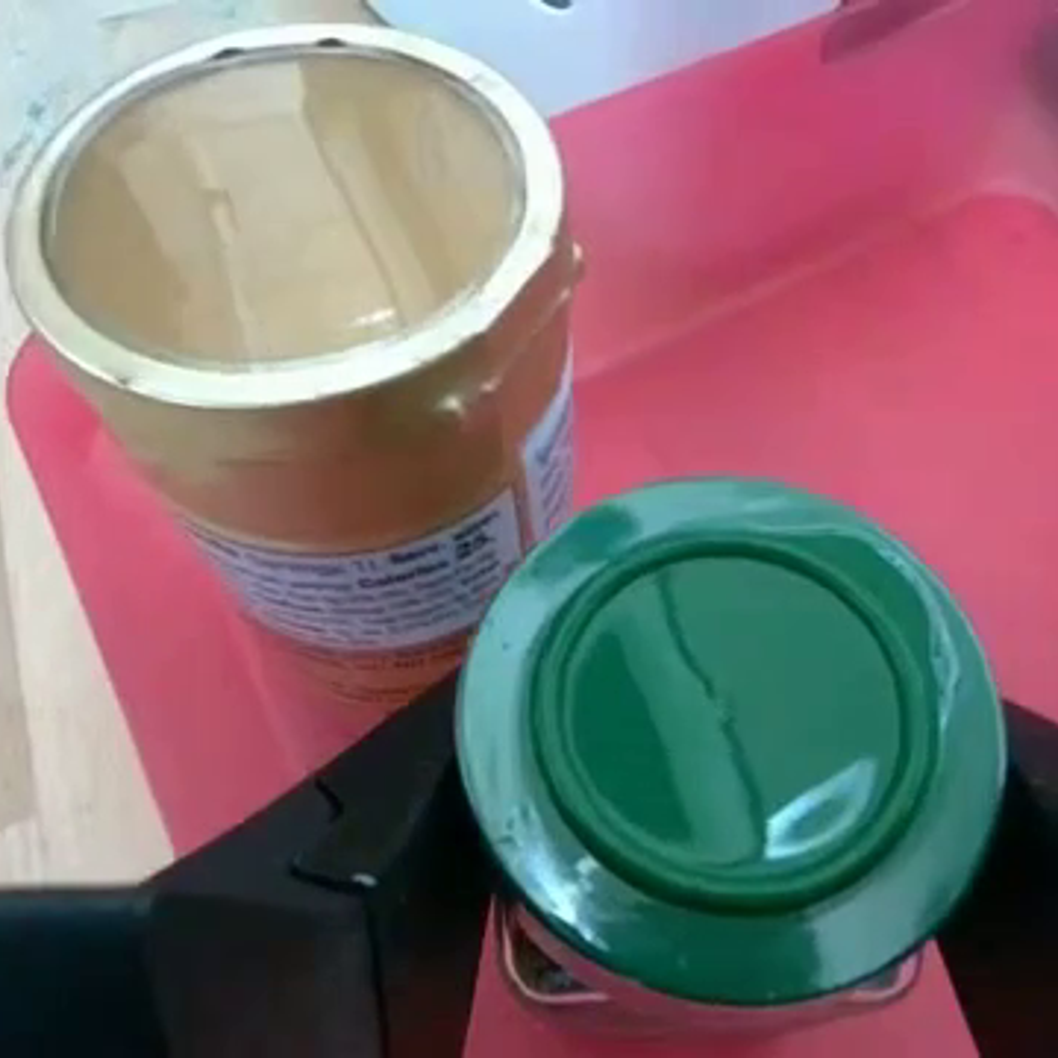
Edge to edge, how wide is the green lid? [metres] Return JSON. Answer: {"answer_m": 0.041}
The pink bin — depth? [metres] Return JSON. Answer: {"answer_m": 0.226}
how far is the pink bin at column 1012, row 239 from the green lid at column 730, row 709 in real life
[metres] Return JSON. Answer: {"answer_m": 0.198}
